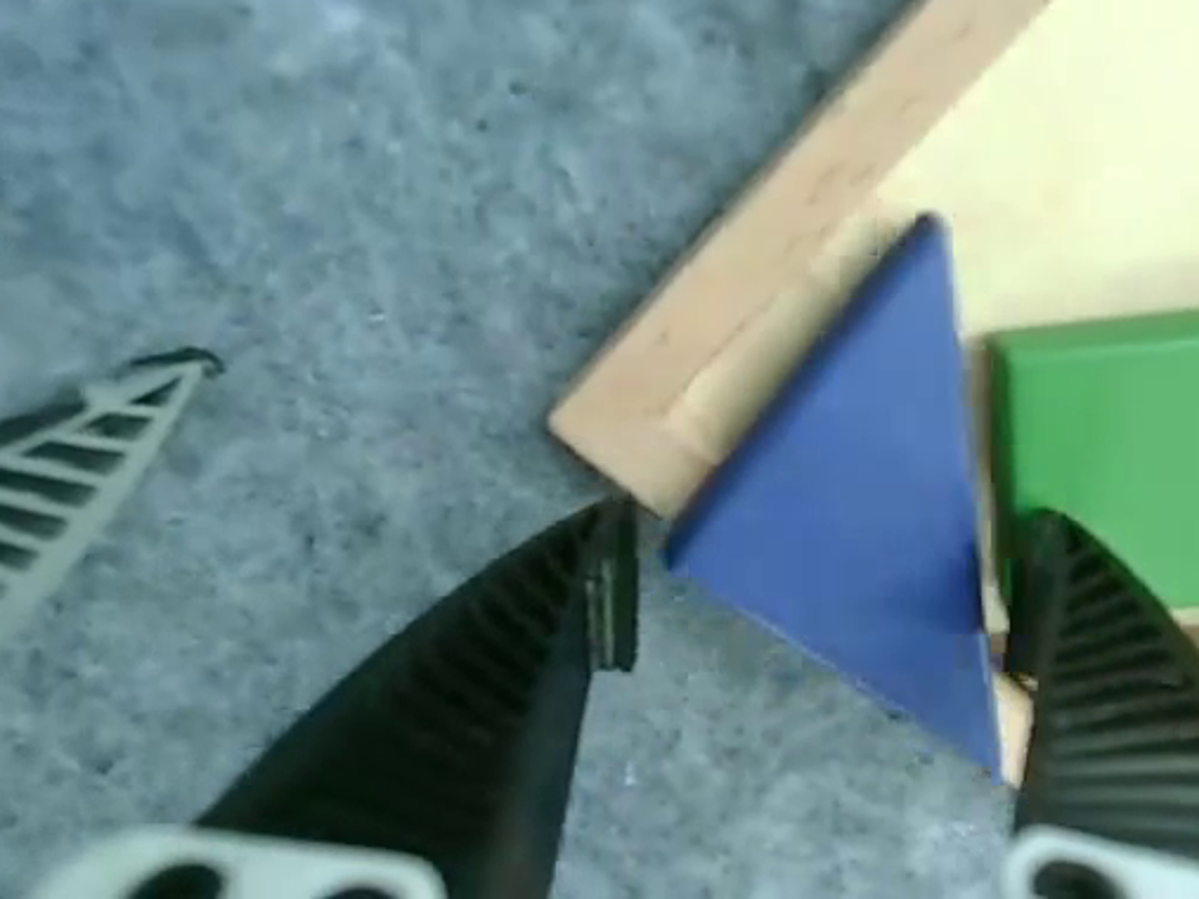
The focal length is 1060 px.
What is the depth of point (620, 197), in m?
0.121
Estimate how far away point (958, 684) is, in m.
0.125
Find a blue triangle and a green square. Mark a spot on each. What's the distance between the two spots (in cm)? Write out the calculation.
Blue triangle: at (833, 531), depth ≈ 11.7 cm
Green square: at (1174, 431), depth ≈ 11.8 cm
Gap in the image plane ≈ 3.9 cm
Depth gap = 11.8 − 11.7 = 0.1 cm
Distance = √(gap in the image plane² + depth gap²) = √(3.9² + 0.1²) = 3.9 cm
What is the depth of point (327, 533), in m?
0.135
